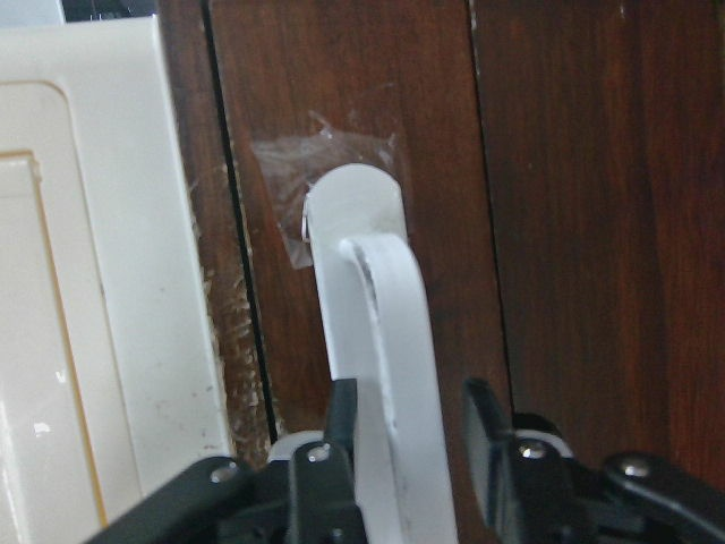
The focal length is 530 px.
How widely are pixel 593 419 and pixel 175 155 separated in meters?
0.17

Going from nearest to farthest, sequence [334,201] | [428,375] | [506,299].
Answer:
[428,375], [334,201], [506,299]

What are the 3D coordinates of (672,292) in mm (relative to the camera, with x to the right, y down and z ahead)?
(112, 9, 197)

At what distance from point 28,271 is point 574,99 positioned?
181 millimetres

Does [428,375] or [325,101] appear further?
[325,101]

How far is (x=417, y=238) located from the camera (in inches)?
6.75

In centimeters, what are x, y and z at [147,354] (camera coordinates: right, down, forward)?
(-6.7, 2.5, 15.9)

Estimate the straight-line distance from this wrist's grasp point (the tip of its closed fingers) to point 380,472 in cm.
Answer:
2.5

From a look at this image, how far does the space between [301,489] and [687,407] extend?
17.1 cm

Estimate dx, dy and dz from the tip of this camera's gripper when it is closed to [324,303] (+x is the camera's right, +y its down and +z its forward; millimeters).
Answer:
(-26, -29, 1)

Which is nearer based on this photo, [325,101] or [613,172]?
[325,101]

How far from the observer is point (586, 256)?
0.618 feet

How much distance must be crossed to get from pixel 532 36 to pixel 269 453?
160mm

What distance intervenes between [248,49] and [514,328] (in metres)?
0.12

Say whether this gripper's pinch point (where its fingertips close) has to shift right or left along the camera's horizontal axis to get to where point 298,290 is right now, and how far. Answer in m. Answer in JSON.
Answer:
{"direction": "left", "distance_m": 0.034}

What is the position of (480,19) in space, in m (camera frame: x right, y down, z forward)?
(0.036, -0.081, 0.173)

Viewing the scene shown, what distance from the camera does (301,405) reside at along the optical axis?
165mm

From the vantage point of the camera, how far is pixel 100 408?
158 mm

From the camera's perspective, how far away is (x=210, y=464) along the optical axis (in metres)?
0.10

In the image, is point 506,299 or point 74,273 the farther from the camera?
point 506,299

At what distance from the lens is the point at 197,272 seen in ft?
0.53

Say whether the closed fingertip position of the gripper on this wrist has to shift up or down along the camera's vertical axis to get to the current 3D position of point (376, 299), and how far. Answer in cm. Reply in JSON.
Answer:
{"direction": "up", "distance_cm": 3.1}

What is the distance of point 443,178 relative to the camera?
172 mm

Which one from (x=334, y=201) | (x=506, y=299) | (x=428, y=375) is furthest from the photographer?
(x=506, y=299)

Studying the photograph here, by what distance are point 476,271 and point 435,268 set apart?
15mm

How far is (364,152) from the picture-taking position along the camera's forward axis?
0.541 feet

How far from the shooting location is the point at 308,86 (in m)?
0.16
